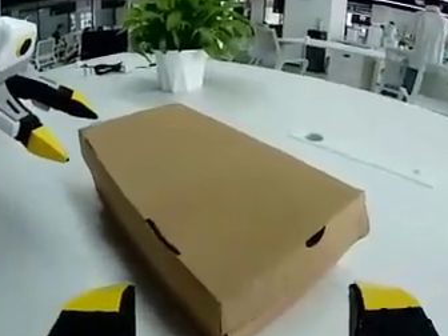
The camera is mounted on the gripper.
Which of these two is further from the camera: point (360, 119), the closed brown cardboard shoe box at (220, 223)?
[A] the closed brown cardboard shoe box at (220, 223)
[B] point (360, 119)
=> [B] point (360, 119)
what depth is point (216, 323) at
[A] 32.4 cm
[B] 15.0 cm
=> [B] 15.0 cm
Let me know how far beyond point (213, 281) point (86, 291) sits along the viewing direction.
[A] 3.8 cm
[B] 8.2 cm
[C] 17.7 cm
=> [B] 8.2 cm
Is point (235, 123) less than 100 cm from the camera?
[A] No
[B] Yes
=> [B] Yes
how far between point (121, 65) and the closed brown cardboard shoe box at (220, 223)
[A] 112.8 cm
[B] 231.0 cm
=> [A] 112.8 cm
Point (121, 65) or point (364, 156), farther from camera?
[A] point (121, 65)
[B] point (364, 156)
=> [A] point (121, 65)
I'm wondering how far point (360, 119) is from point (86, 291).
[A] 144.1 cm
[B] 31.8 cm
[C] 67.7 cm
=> [C] 67.7 cm
